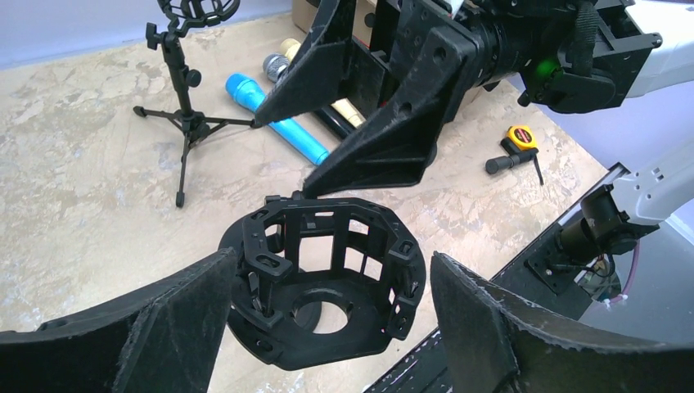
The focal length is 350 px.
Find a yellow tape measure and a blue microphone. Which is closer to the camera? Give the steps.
Yellow tape measure: at (519, 134), depth ~ 71.9 cm
Blue microphone: at (244, 90), depth ~ 59.0 cm
Depths: 59.0 < 71.9
Closer to the camera: blue microphone
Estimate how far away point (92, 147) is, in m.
0.514
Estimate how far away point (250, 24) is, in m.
0.742
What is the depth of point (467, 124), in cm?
72.7
